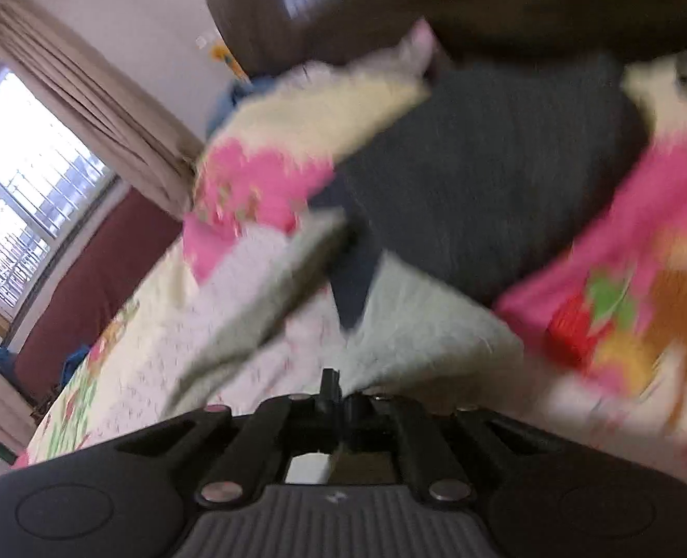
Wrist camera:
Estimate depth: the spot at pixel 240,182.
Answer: The distance between the lens and the spot at pixel 240,182 is 0.65 meters.
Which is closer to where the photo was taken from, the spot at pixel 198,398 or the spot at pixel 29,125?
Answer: Of the spot at pixel 198,398 and the spot at pixel 29,125, the shallower in depth is the spot at pixel 198,398.
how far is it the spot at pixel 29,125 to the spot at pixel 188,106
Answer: The real-world distance between the spot at pixel 29,125 and the spot at pixel 188,106 is approximately 1.11 meters.
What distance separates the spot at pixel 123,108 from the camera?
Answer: The spot at pixel 123,108 has a depth from the camera of 1.77 meters.
